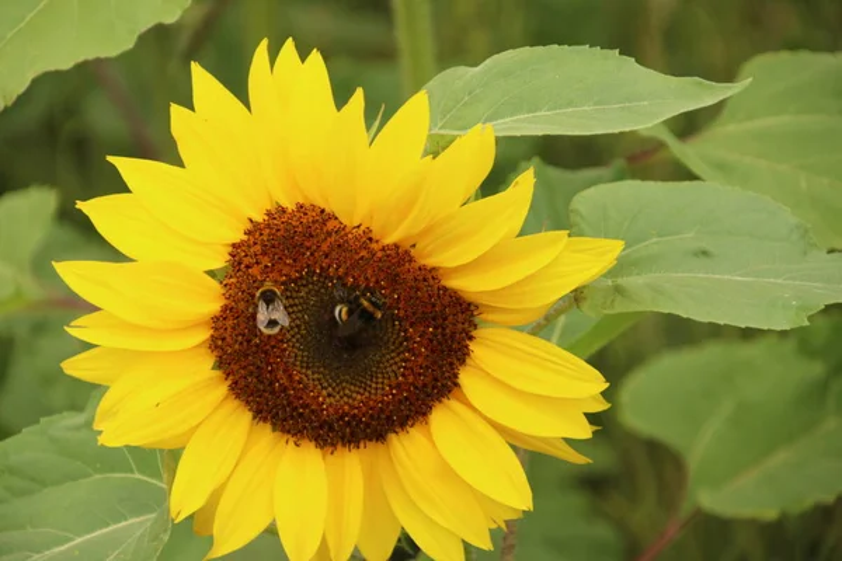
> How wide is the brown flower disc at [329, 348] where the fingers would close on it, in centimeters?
About 8.6 centimeters, judging by the image.
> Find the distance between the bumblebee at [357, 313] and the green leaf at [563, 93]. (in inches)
~4.0 inches
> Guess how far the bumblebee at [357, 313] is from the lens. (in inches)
About 24.4 inches from the camera.
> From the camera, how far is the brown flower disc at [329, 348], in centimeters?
Somewhere near 64.6 centimeters.
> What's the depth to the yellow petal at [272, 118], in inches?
Approximately 23.6 inches.
